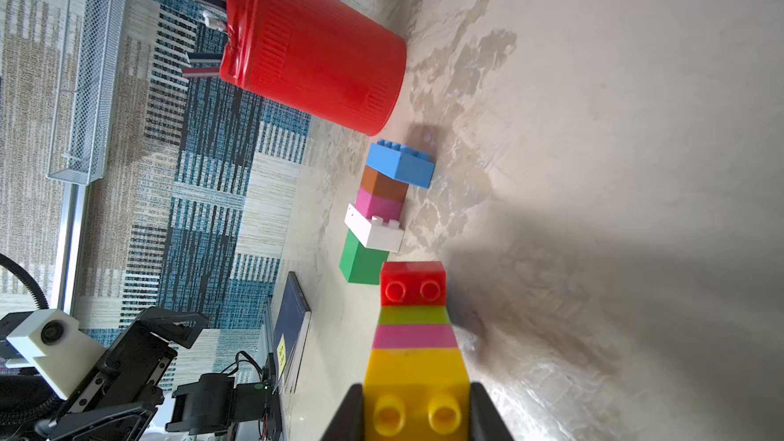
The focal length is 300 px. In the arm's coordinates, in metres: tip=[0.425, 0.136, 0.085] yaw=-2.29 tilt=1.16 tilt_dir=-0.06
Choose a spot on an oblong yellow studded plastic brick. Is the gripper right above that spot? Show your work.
Oblong yellow studded plastic brick: at (416, 413)
Spot straight below the gripper: (549, 391)
Offset right in the image ≈ 0.011 m, after correcting for the viewing angle (in raw pixels, the point is left of the landing spot)
Offset up in the image ≈ 0.000 m
Image right, in the arm's axes = (cos(yaw), sin(yaw)) = (cos(-2.29), sin(-2.29)) = (-0.659, -0.752)
Image up, in the arm's axes = (-sin(yaw), cos(yaw)) = (0.752, -0.659)
Move = offset right × image right + offset up × image up = 0.011 × (-0.659, -0.752) + 0.000 × (0.752, -0.659) = (-0.007, -0.008) m
New position = tip + move = (0.425, 0.136) + (-0.007, -0.008) = (0.418, 0.128) m
Distance to move = √((-0.007)² + (-0.008)²) = 0.011 m
Lined up (within 0.02 m)? 0.011 < 0.02, so yes
